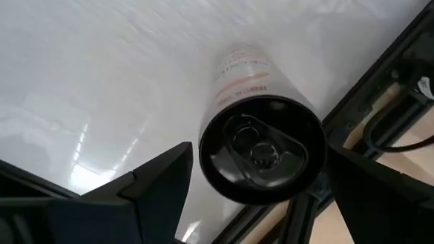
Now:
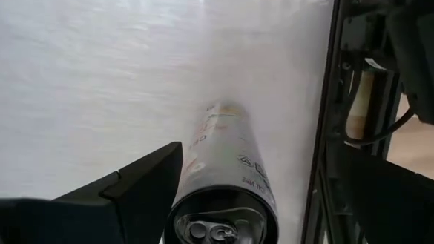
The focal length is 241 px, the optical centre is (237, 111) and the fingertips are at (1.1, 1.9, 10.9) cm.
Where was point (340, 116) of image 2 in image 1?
[359, 115]
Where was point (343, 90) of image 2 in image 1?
[374, 94]
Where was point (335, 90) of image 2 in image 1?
[369, 90]
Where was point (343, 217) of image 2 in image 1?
[312, 200]
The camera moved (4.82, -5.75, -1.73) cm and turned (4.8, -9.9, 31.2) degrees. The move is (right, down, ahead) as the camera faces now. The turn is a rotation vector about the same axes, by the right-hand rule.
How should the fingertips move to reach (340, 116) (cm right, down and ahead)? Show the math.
In image 1: (359, 115)
Lens distortion: small
With the camera's turn undone = (359, 115) rotated by (-4.8, 9.9, -31.2) degrees = (401, 54)
Shift in y = 54 - 116 = -62 px
Pixels from centre = 54 - 111 = -57 px
Depth = (focal length * move down - pixels from centre * move ahead) / shift = (241 * (-5.75) - (-57) * (-1.73)) / (-62) = (-1385.75 - 98.61) / (-62) = -1484.36 / (-62) = 23.9 cm
Right of the camera = (x - centre x) * depth / focal length = (340 - 237) * 23.9 / 241 = 10.2 cm
Down from the camera = (y - centre y) * depth / focal length = (116 - 111) * 23.9 / 241 = 0.5 cm
From the fingertips = (right, down, depth) - fingertips = (10.2, 0.5, 23.9) - (1.1, 1.9, 10.9) = (9.1, -1.4, 13.0) cm
If I closed now, would that point be between the fingertips? no
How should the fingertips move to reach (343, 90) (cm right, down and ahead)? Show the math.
In image 1: (374, 94)
Lens distortion: small
With the camera's turn undone = (374, 94) rotated by (-4.8, 9.9, -31.2) degrees = (403, 25)
Shift in y = 25 - 90 = -65 px
Pixels from centre = 25 - 111 = -86 px
Depth = (focal length * move down - pixels from centre * move ahead) / shift = (241 * (-5.75) - (-86) * (-1.73)) / (-65) = (-1385.75 - 148.78) / (-65) = -1534.53 / (-65) = 23.6 cm
Right of the camera = (x - centre x) * depth / focal length = (343 - 237) * 23.6 / 241 = 10.4 cm
Down from the camera = (y - centre y) * depth / focal length = (90 - 111) * 23.6 / 241 = -2.1 cm
From the fingertips = (right, down, depth) - fingertips = (10.4, -2.1, 23.6) - (1.1, 1.9, 10.9) = (9.3, -4.0, 12.7) cm
If I closed now, would that point be between the fingertips? no
